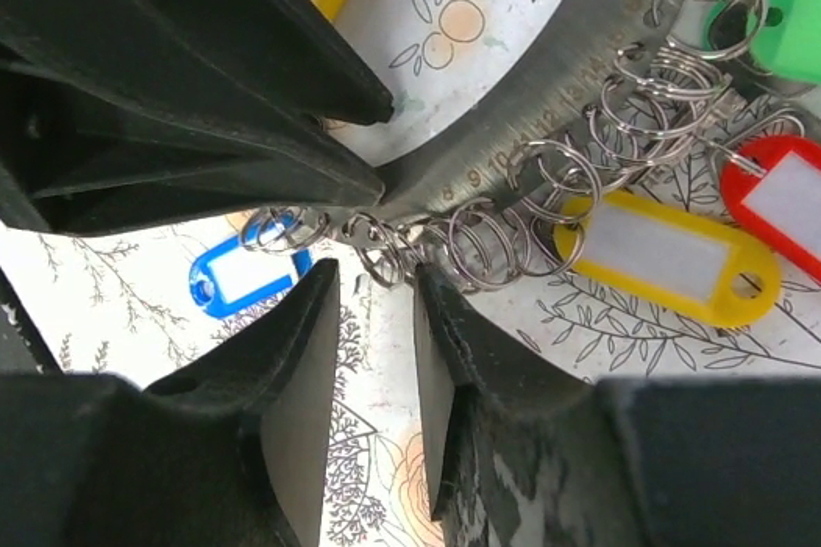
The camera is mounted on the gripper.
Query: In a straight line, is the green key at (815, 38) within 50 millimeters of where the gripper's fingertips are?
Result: Nope
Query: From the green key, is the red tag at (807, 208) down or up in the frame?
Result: Down
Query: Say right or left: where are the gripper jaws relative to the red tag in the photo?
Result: Left
